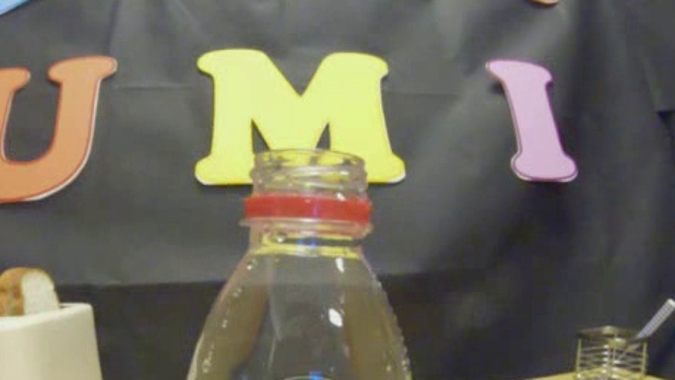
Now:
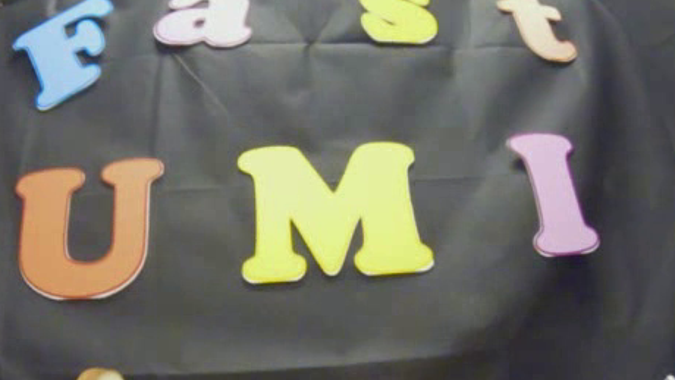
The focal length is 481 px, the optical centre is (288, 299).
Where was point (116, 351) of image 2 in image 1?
[49, 259]
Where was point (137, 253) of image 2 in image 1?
[79, 150]
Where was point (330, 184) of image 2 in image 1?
[297, 87]
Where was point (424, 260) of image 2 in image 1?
[395, 171]
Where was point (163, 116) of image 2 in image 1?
[122, 18]
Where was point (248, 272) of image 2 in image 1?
[202, 172]
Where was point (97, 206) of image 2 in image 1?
[40, 103]
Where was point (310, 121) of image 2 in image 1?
[279, 28]
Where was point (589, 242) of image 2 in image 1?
[567, 171]
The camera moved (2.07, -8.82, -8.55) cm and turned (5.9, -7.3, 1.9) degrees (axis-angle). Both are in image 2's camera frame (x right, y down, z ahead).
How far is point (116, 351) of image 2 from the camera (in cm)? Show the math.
Same point in image 1: (49, 259)
Lens distortion: too large to triangulate
Estimated depth ≈ 78.3 cm
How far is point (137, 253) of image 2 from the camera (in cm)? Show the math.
Same point in image 1: (79, 150)
Lens distortion: too large to triangulate
Estimated depth ≈ 81.9 cm
